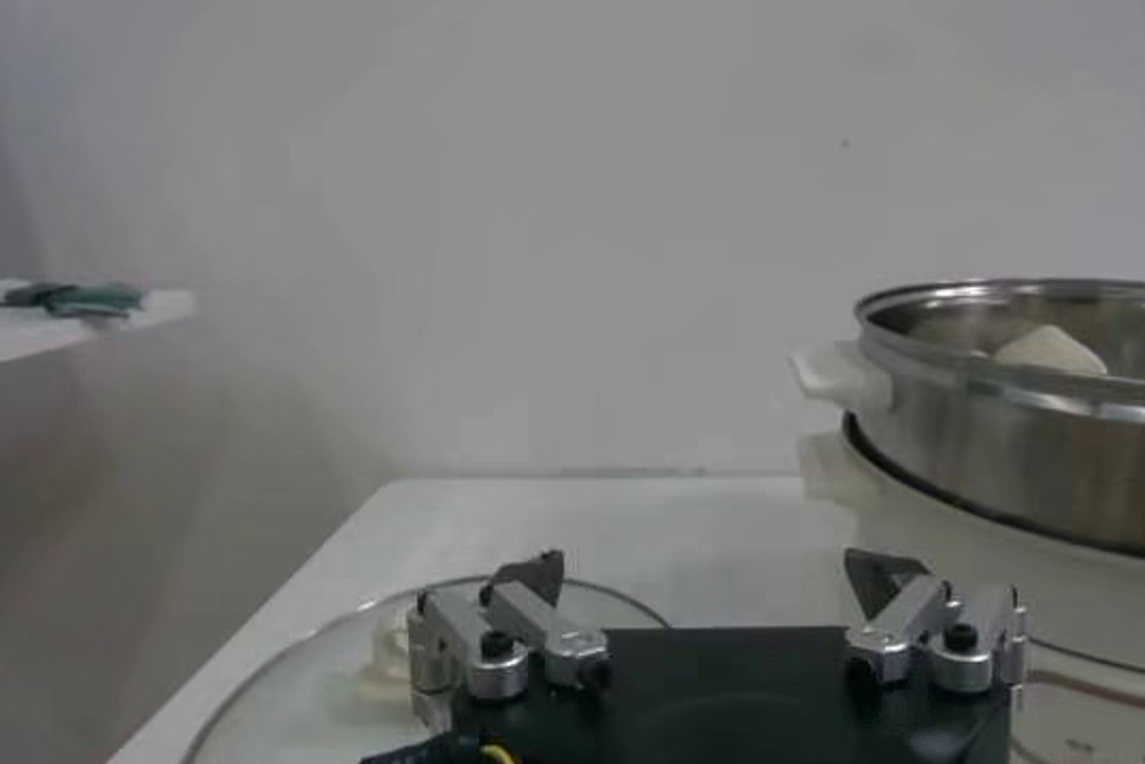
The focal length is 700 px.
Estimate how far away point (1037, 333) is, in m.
0.45
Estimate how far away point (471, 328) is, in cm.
69.1
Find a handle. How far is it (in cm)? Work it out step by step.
Location: (841, 379)
Opposite edges: (804, 390), (882, 370)
Span in the image = sqrt((882 - 804)**2 + (390 - 370)**2) = 81 px
Actual span ~ 4.1 cm
Distance from the camera = focal length * actual span / span in the image = 700 * 4.1 / 81 = 35.4 cm
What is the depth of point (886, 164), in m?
0.64
